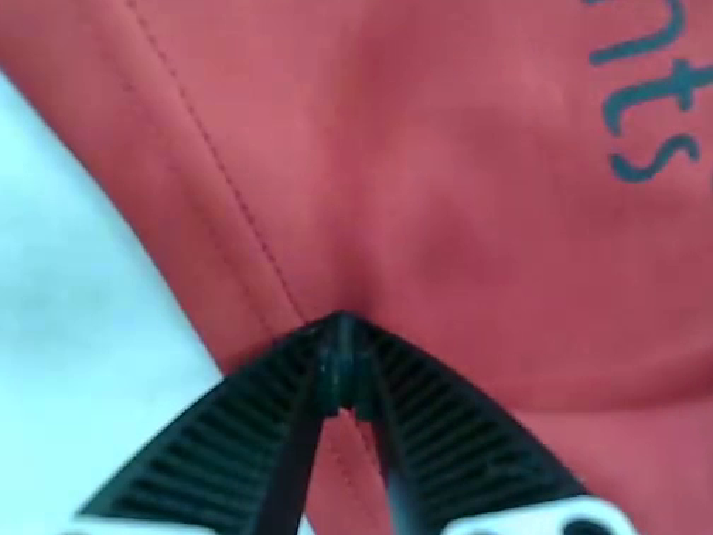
How far off is the cloth @ (470, 140) from whoever took this picture in centimetres?
Answer: 11.8 cm
How far off is the surface at (389, 353) from whoever took this picture in centimetres?
Answer: 11.6 cm
How far off is the surface at (191, 452) from whoever took this picture in centimetres?
Answer: 9.3 cm
How far off is the surface at (525, 380) from whoever took this picture in centimetres?
Answer: 13.8 cm
How far off is the surface at (683, 395) from whoever took this picture in centimetres?
Answer: 14.3 cm
